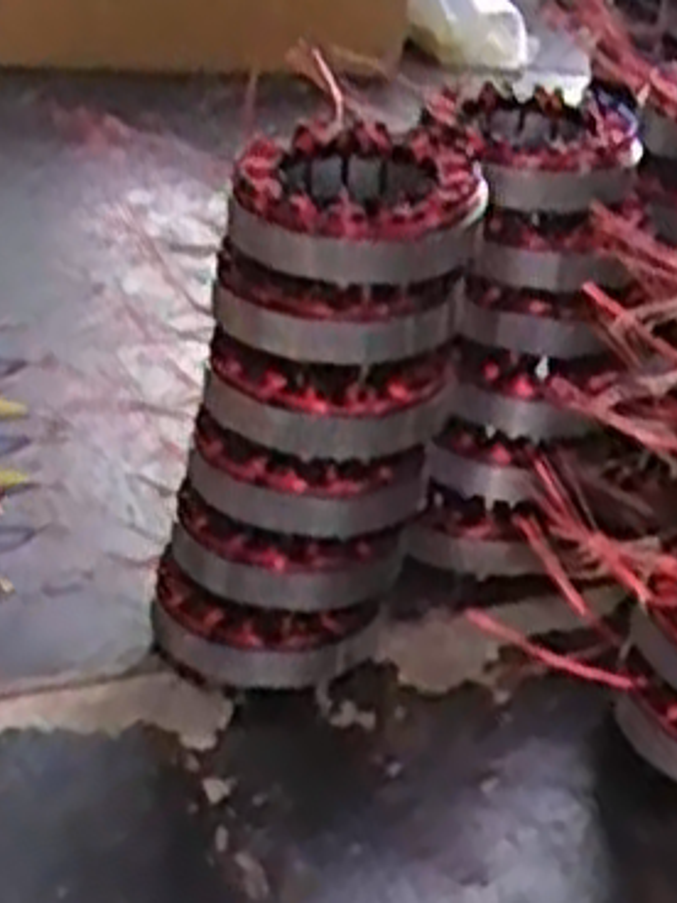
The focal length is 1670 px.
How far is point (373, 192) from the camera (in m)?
0.57
